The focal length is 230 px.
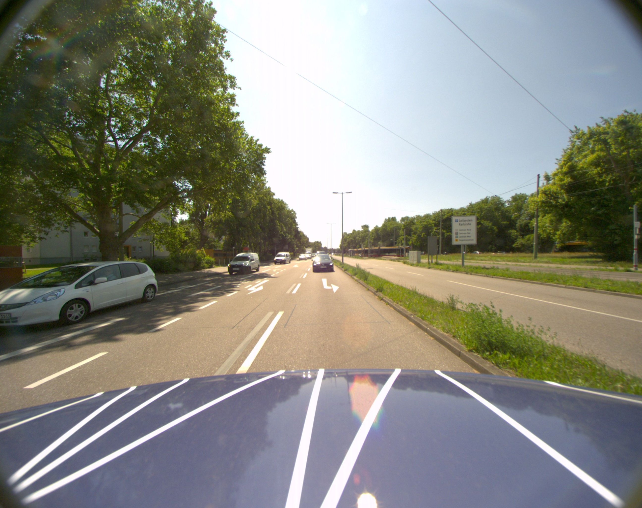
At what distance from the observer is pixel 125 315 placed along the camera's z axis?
22.6ft

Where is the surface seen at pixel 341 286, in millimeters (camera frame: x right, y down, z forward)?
(965, 1489, 11101)

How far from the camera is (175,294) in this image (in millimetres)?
10321

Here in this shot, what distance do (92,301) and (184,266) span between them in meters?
15.2

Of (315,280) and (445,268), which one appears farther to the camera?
(445,268)

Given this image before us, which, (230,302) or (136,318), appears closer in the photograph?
(136,318)

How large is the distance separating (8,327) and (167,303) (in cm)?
367

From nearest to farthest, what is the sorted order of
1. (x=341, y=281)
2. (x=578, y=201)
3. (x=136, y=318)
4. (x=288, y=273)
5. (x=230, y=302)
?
(x=136, y=318)
(x=230, y=302)
(x=341, y=281)
(x=288, y=273)
(x=578, y=201)

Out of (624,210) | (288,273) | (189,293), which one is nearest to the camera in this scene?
(189,293)

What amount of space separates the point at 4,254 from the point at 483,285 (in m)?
24.0

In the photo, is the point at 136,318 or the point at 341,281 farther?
the point at 341,281

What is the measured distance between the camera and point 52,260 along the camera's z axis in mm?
38069

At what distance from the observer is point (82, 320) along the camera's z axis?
228 inches

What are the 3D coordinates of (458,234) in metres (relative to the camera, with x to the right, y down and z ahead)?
(11.39, -1.85, 18.88)

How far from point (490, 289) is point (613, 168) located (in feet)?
77.3

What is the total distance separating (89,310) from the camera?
595 centimetres

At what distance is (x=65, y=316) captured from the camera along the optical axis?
5.36 meters

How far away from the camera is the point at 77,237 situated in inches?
1597

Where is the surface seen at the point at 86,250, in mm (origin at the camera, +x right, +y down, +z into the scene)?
(-43500, -1029, 41660)

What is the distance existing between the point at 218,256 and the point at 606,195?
4680 cm

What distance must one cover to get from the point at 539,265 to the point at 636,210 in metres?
8.30

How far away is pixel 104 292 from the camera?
6392 mm

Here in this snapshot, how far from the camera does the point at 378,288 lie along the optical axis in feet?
28.3
